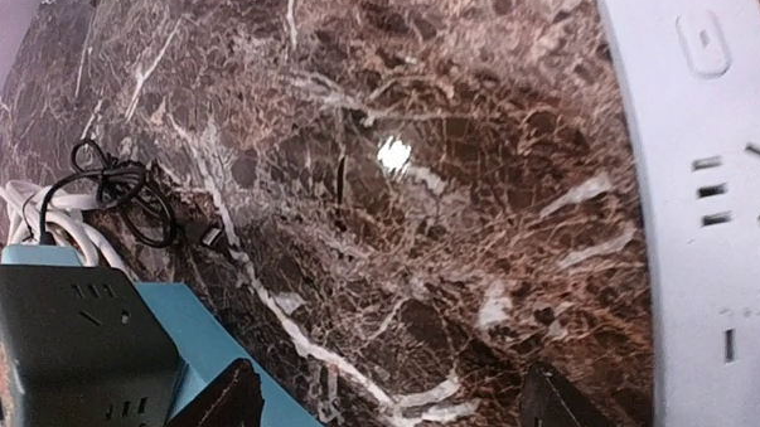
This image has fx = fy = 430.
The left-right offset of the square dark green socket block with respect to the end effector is 8.5 cm to the left.
